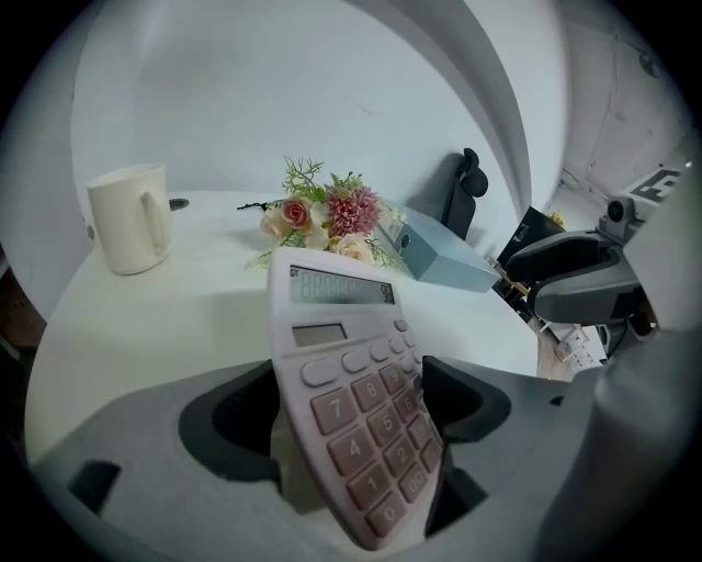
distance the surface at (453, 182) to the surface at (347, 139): 43.0 centimetres
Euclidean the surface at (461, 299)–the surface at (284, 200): 32.4 centimetres
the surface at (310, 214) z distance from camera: 15.7 centimetres
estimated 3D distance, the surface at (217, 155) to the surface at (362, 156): 40.0 centimetres
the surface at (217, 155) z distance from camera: 27.0 centimetres
